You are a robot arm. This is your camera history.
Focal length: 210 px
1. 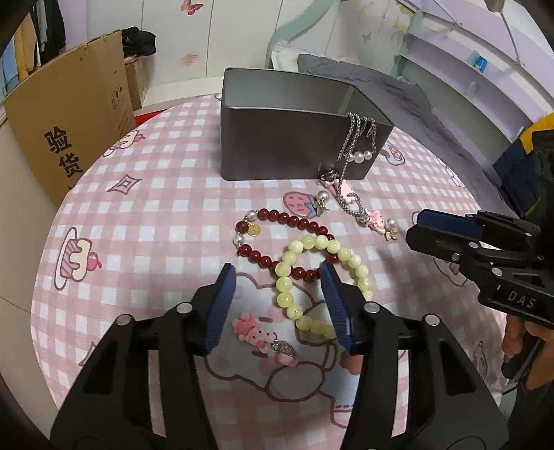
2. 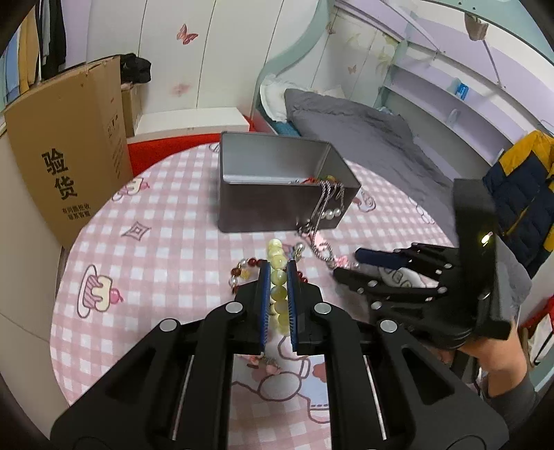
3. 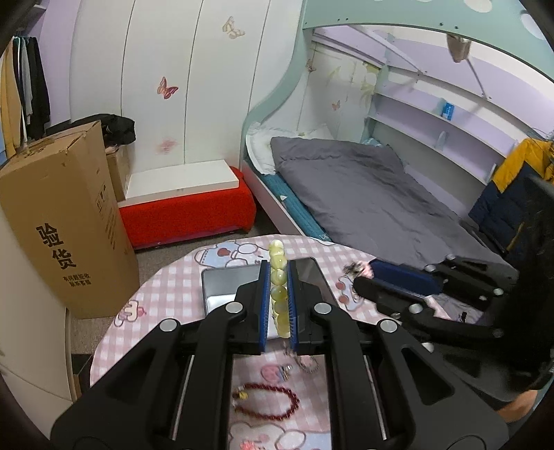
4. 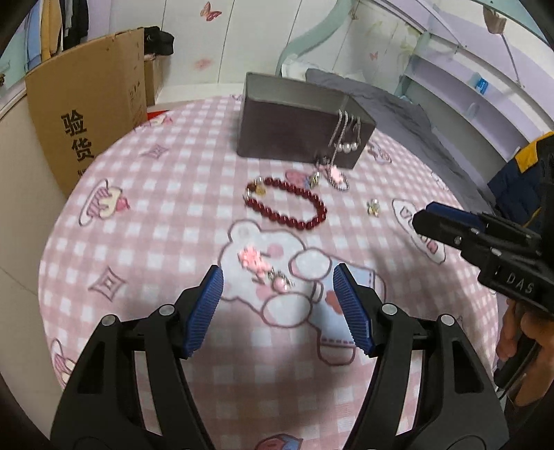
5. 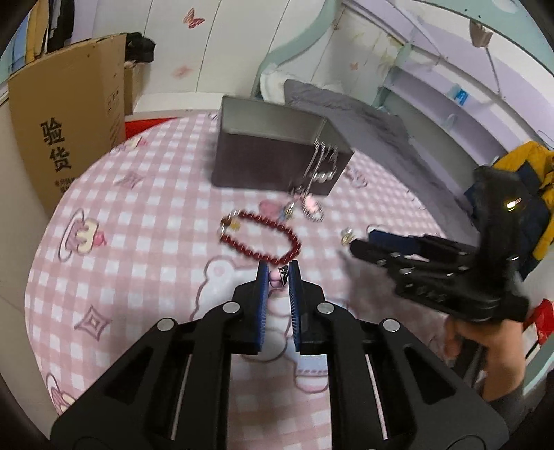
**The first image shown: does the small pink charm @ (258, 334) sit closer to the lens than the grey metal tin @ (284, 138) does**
Yes.

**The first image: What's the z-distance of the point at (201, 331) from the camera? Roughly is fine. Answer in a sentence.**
The point at (201, 331) appears at a camera distance of 7 cm.

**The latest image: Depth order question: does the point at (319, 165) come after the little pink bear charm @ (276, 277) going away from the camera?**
Yes.

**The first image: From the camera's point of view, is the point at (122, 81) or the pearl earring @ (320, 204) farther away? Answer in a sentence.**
When the pearl earring @ (320, 204) and the point at (122, 81) are compared by camera distance, the farther is the point at (122, 81).

